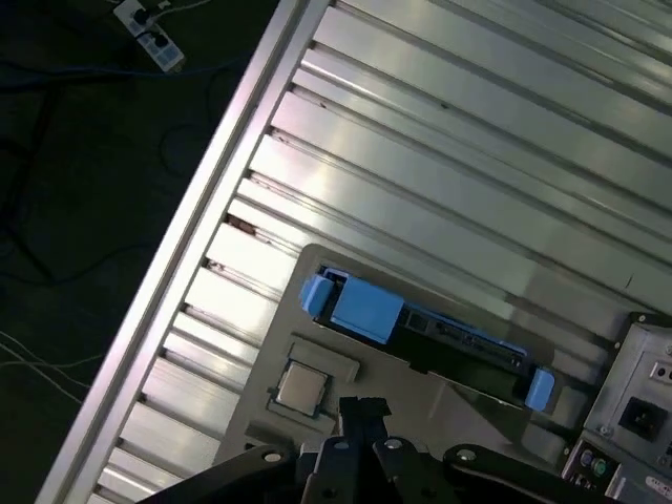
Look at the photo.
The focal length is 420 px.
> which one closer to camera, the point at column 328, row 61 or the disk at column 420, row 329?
the disk at column 420, row 329
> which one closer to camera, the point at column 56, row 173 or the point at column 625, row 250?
the point at column 625, row 250
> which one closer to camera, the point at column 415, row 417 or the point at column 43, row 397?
the point at column 415, row 417
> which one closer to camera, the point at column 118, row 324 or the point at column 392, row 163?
the point at column 392, row 163
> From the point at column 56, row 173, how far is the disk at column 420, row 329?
129.4cm
